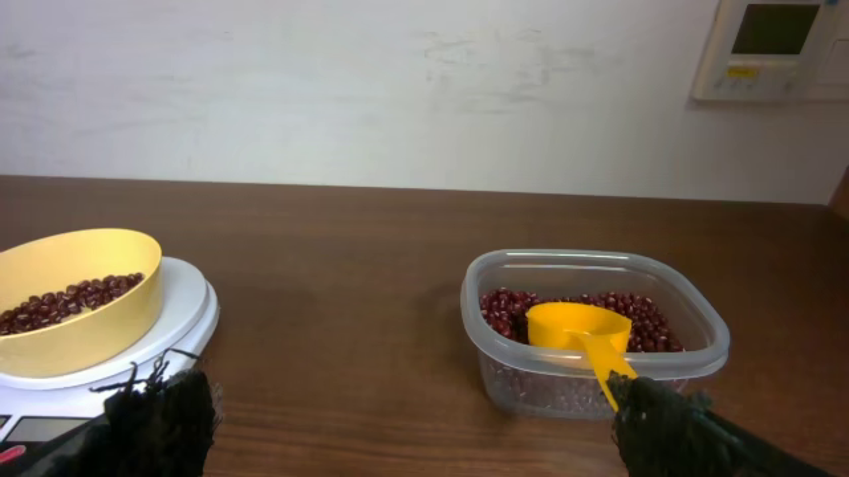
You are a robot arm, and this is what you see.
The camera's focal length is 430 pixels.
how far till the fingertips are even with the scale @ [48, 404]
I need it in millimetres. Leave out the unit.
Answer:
123
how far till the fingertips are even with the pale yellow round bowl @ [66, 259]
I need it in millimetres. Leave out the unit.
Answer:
210
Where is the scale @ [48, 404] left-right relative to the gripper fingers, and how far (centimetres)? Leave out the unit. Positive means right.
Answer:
-23.0
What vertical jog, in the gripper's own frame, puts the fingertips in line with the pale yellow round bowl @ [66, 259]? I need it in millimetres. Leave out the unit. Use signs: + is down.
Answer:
76
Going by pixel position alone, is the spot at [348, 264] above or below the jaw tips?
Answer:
above
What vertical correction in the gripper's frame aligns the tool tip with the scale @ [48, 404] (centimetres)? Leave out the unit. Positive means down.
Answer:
13.2
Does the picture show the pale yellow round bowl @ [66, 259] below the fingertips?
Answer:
no
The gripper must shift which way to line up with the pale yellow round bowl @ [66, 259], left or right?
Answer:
left
